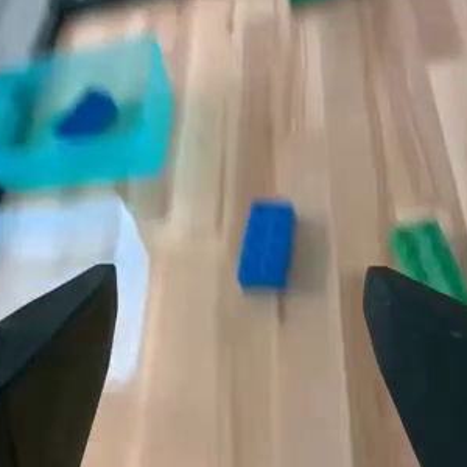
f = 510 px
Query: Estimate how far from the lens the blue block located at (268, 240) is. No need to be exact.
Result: around 359 mm
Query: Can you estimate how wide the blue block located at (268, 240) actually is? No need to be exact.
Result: around 34 mm
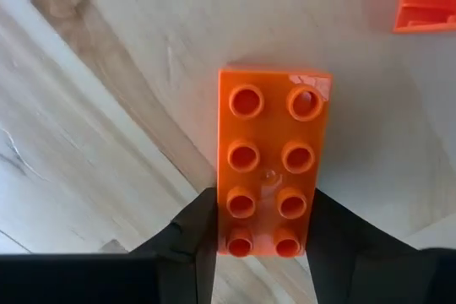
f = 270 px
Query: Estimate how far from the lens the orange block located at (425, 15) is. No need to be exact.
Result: around 82 mm
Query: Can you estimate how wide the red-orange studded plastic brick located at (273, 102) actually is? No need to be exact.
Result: around 29 mm
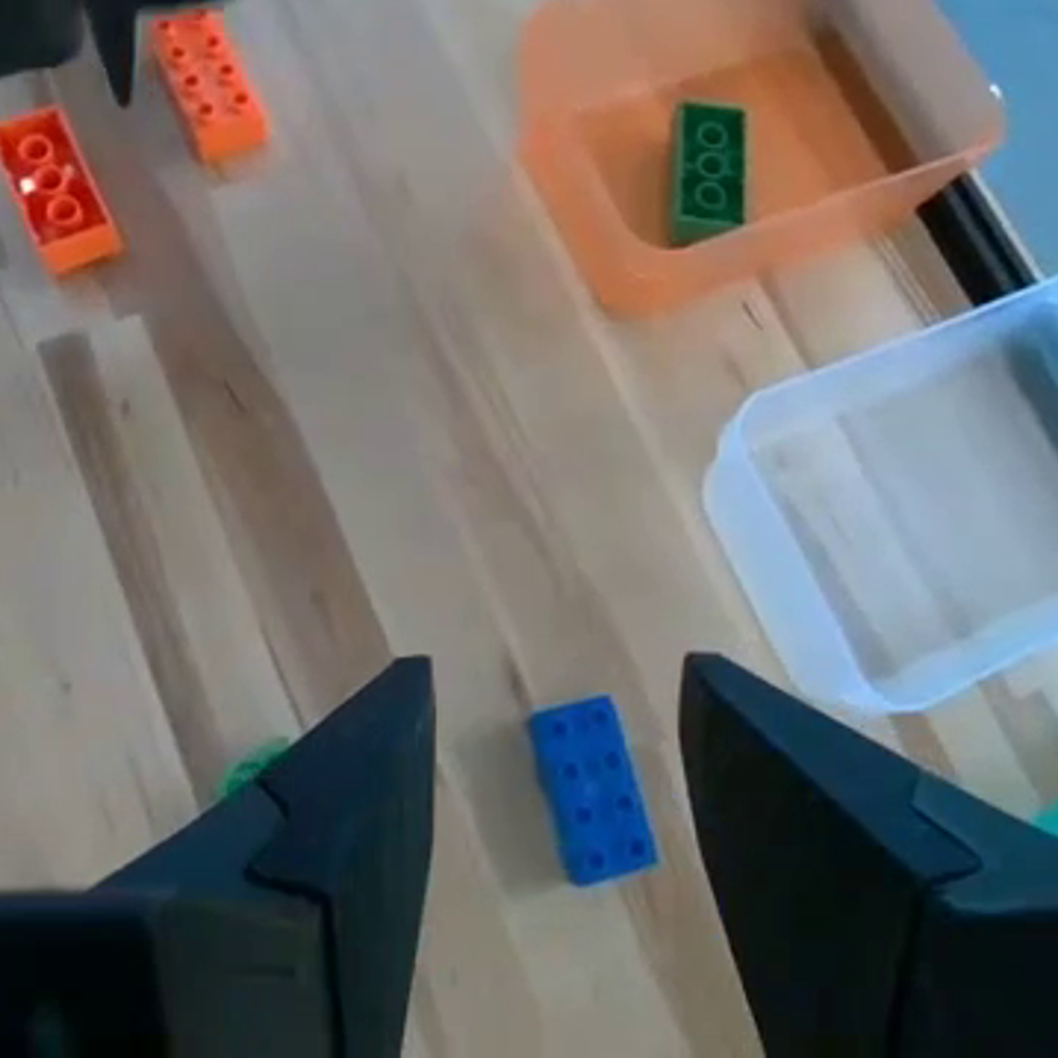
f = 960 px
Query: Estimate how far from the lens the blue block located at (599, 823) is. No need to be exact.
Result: around 348 mm
